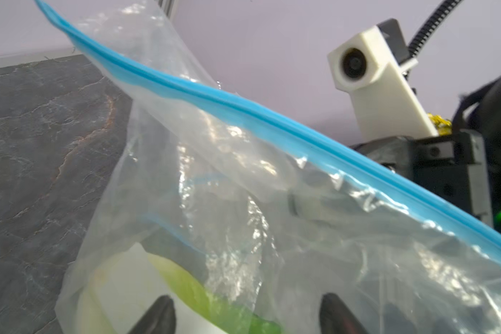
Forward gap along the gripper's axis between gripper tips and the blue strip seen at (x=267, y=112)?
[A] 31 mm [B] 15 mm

[A]

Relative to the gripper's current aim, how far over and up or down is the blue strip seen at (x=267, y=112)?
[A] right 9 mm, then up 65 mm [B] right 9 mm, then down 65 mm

[A]

